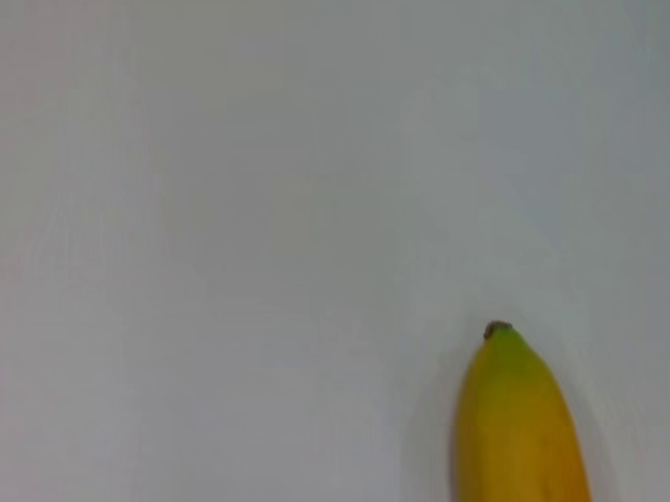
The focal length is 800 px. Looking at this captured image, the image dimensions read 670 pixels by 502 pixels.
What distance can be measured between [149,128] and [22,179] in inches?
2.05

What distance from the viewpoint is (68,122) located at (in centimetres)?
31.9

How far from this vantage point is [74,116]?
320mm

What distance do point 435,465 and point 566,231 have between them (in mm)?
97

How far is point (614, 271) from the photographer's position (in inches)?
11.01

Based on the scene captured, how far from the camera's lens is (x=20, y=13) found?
0.35 m

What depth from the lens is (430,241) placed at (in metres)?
0.29

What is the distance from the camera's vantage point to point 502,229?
0.29m

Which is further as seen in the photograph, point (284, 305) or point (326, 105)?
point (326, 105)

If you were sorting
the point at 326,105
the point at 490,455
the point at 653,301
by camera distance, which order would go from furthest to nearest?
the point at 326,105, the point at 653,301, the point at 490,455

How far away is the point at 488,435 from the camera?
0.761ft

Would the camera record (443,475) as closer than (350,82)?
Yes

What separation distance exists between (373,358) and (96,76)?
168 millimetres

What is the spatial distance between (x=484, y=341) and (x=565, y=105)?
10.9 cm

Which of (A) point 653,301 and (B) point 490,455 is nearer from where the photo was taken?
(B) point 490,455

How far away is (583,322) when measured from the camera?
0.27 metres

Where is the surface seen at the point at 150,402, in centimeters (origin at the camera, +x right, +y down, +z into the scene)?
(-6.1, 5.0, 26.2)

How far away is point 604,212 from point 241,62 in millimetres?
155

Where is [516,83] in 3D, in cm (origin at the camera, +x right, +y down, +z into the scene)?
(7.2, -6.6, 32.0)

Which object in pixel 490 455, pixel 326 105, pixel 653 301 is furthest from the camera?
pixel 326 105

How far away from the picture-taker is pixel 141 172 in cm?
30.6

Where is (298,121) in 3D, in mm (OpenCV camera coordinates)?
(-14, -51, 315)
